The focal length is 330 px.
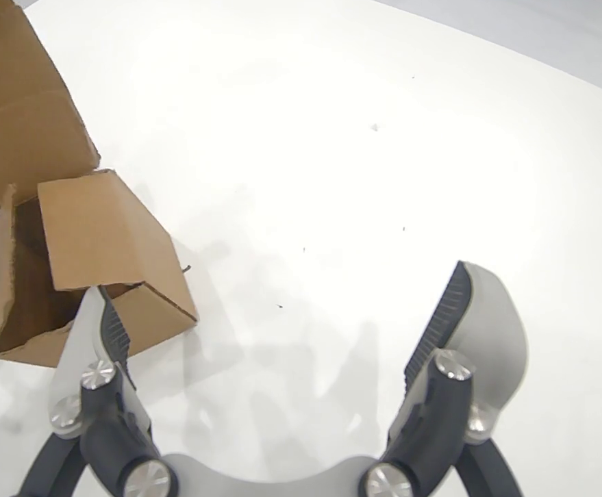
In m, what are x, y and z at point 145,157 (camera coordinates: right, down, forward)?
(-0.138, -0.084, 0.290)

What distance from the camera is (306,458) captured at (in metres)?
0.19

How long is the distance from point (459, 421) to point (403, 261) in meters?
0.19

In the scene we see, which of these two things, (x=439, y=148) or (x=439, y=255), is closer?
(x=439, y=255)

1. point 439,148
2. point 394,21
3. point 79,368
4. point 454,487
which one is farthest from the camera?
point 394,21

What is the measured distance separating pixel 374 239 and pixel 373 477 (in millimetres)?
211

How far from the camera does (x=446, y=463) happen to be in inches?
2.53

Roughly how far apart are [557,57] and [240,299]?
1.91 meters

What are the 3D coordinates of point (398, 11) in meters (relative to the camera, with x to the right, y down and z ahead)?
(0.115, -0.274, 0.400)

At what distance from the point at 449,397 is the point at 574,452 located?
0.654 ft

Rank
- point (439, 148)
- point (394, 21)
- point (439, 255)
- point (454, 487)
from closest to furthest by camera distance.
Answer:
point (454, 487) < point (439, 255) < point (439, 148) < point (394, 21)

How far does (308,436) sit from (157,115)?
310 millimetres

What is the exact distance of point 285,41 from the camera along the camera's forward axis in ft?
1.22

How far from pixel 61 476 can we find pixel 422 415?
85 millimetres

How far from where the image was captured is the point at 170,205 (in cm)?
26.6

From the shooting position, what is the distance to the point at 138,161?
0.29 m

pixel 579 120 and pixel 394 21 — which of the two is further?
pixel 394 21

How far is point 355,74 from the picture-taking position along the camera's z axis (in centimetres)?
34.6

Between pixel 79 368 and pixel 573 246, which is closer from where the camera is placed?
pixel 79 368

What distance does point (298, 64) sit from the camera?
0.35 metres

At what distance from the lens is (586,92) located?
13.45 inches

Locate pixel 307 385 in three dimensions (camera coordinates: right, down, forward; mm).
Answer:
(7, 87, 205)

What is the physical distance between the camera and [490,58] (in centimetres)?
36.2
